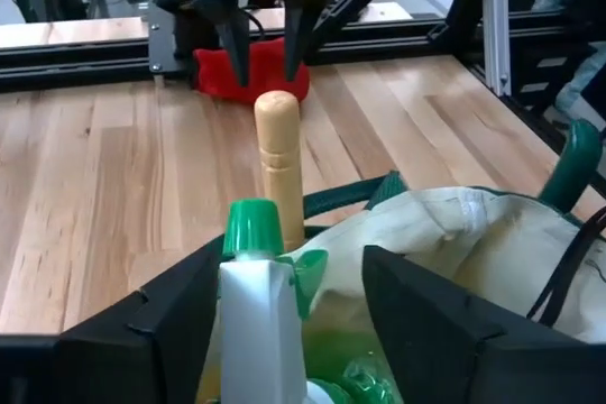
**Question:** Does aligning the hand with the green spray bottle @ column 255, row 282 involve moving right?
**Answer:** Nope.

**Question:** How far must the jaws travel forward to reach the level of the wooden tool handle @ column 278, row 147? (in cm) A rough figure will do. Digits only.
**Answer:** 4

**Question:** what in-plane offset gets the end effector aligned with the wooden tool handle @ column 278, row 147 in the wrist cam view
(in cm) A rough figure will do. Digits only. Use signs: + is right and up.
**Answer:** [0, 3]

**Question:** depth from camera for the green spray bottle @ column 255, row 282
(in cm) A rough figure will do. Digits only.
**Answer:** 9

